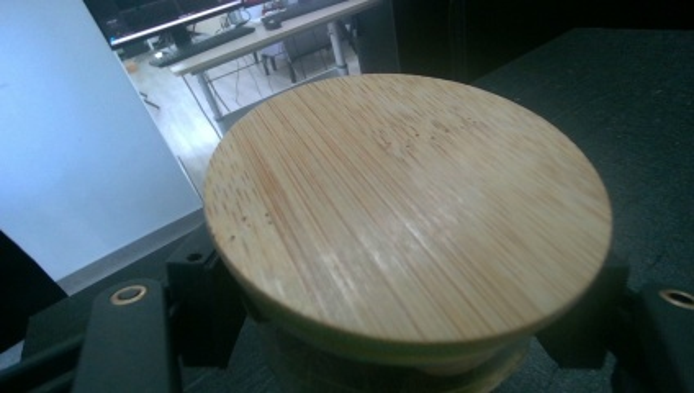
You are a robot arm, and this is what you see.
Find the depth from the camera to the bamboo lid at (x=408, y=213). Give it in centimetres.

about 6.6 centimetres

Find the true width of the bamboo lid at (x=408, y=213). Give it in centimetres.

about 7.3 centimetres

